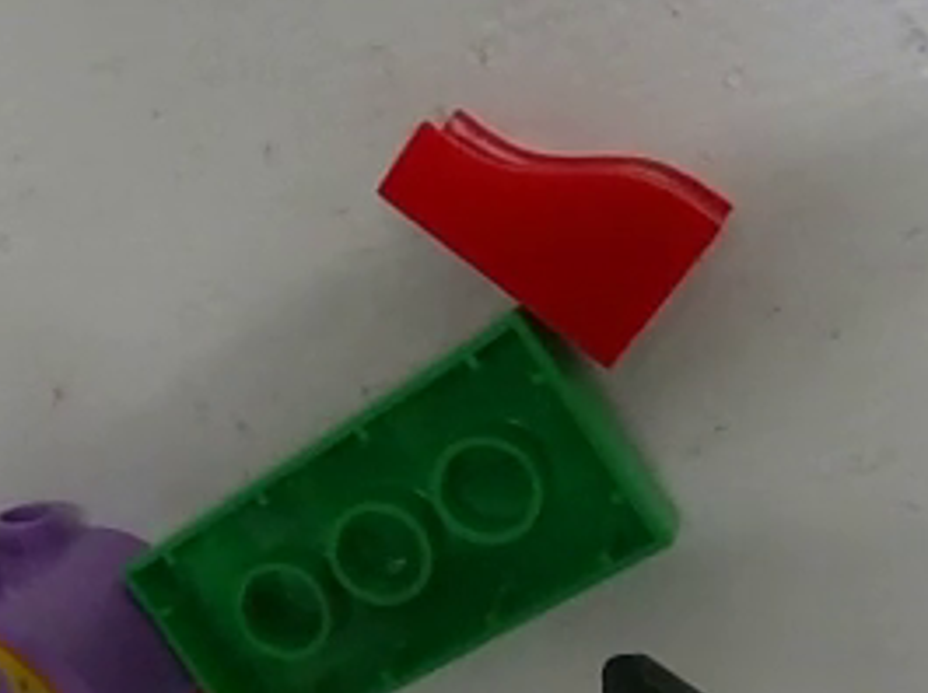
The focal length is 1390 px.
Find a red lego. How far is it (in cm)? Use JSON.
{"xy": [590, 239], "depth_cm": 14.4}
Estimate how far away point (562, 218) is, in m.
0.144
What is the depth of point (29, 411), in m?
0.191
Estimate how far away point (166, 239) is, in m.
0.176
